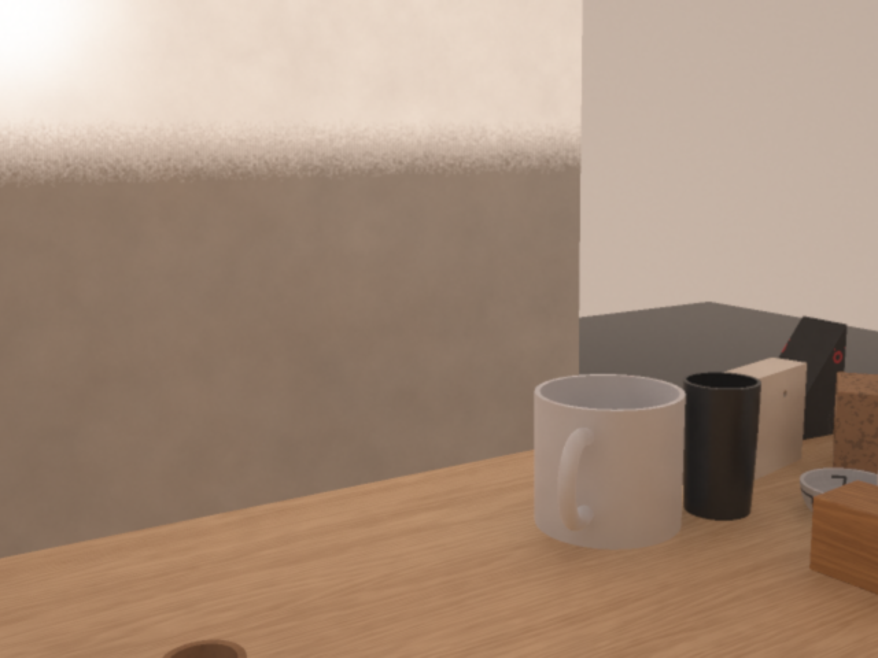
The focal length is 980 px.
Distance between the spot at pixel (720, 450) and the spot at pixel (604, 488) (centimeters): 8.4
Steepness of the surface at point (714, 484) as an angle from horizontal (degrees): 87
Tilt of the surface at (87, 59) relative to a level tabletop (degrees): 90
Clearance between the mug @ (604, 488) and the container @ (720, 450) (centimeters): 0.6
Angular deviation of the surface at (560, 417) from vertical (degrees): 0
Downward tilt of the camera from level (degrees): 11
